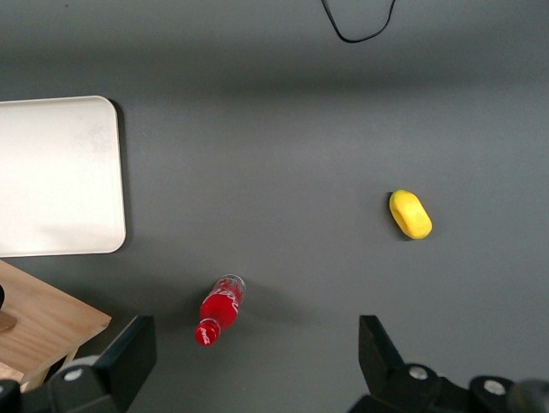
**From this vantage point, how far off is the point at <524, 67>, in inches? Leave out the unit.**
22

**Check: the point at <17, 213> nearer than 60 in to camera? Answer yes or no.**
Yes

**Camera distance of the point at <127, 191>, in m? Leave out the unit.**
0.60

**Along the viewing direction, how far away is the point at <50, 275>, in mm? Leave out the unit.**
617

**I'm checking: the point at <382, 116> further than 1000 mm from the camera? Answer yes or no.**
No

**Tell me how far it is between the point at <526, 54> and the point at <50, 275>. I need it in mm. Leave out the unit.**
900

